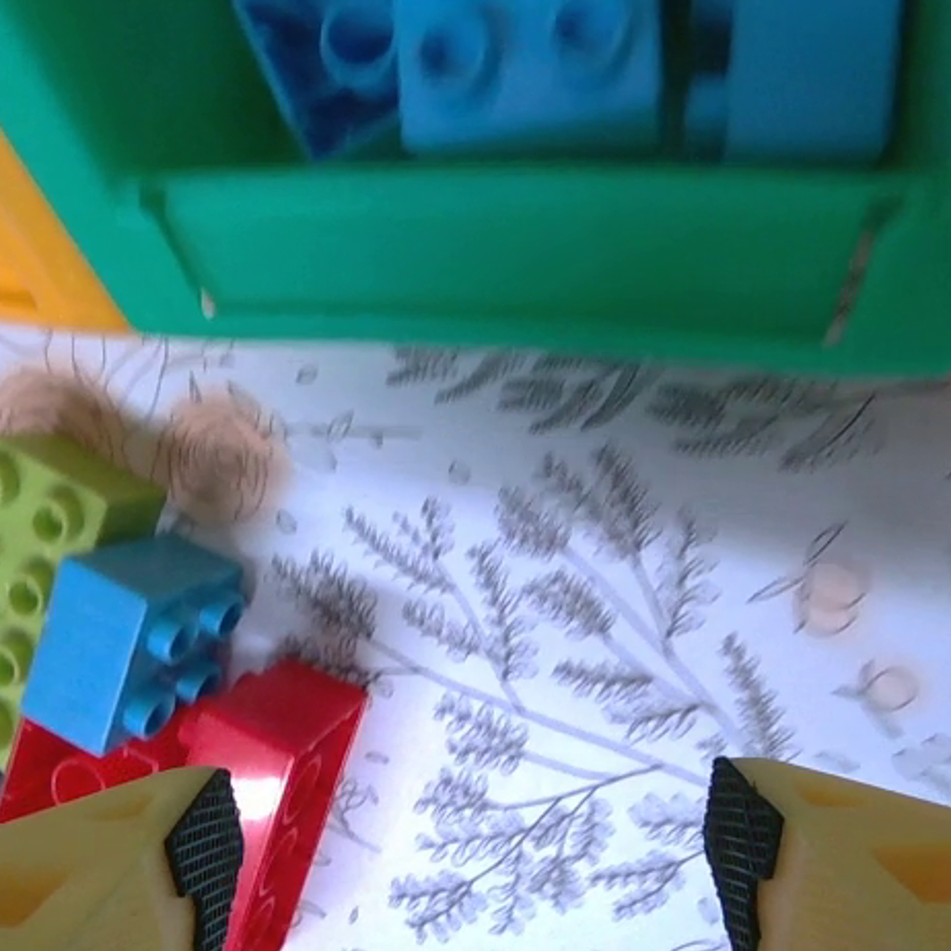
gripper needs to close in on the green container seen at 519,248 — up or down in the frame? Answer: up
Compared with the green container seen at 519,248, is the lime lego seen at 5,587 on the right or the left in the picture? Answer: left
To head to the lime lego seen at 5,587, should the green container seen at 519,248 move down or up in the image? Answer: down
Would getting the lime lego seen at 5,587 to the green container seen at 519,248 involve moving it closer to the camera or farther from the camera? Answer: closer
